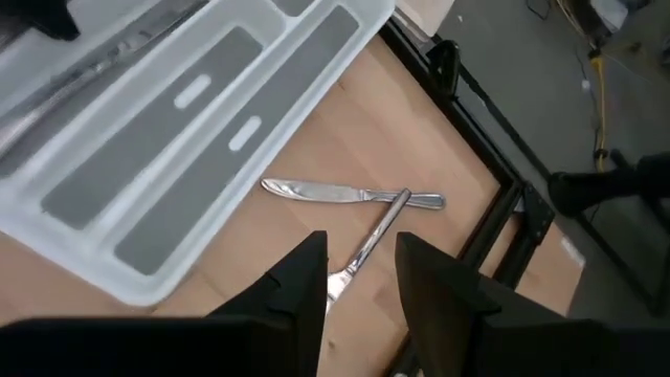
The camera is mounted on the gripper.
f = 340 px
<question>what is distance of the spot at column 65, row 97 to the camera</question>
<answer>approximately 25.9 cm</answer>
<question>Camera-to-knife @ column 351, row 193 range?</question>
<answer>approximately 35.2 cm</answer>
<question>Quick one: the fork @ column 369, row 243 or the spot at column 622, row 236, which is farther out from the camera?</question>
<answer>the spot at column 622, row 236</answer>
